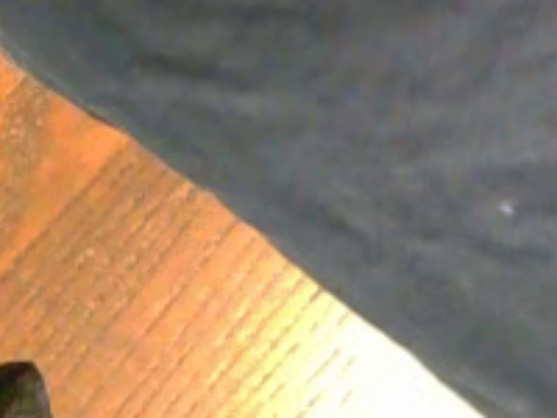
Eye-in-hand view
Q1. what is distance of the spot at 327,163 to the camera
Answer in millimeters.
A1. 191 millimeters

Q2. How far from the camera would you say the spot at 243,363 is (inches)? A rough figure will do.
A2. 8 inches

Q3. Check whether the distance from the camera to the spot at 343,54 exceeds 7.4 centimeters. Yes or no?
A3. Yes

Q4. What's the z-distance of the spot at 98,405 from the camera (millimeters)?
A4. 223 millimeters

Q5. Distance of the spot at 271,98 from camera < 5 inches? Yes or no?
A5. No

